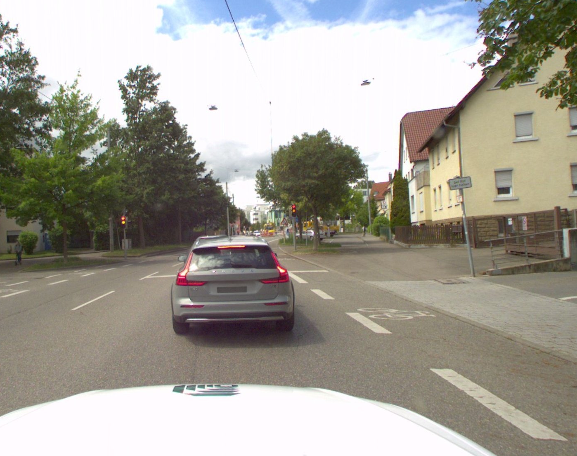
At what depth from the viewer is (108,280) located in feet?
46.8

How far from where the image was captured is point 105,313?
24.7ft

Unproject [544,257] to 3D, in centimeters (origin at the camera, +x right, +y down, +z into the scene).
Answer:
(870, 104, 1655)

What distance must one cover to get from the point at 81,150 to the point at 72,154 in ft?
2.07

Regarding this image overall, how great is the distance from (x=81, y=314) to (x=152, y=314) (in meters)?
1.75

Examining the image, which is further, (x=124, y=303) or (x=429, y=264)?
(x=429, y=264)

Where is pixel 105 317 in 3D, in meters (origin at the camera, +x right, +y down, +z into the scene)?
(-3.58, 1.74, 7.25)

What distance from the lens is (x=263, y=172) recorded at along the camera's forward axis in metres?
41.8

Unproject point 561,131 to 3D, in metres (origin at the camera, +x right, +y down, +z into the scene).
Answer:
(13.62, -4.90, 24.57)

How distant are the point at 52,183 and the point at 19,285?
30.0 ft

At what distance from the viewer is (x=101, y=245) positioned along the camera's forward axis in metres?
40.4

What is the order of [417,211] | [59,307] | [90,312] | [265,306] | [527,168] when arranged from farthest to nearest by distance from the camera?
[417,211] > [527,168] > [59,307] > [90,312] > [265,306]

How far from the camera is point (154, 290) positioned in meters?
10.9

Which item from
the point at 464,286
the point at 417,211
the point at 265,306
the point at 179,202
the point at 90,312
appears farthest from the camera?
the point at 179,202

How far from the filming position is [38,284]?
44.2 feet

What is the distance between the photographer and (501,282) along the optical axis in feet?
38.4

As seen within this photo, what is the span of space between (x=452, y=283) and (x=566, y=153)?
16617 mm

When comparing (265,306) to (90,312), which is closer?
(265,306)

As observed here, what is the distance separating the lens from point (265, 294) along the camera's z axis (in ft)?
18.2

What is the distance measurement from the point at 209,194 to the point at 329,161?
2763 cm

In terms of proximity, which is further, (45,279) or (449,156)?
(449,156)

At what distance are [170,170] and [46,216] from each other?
37.6ft

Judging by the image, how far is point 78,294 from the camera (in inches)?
416
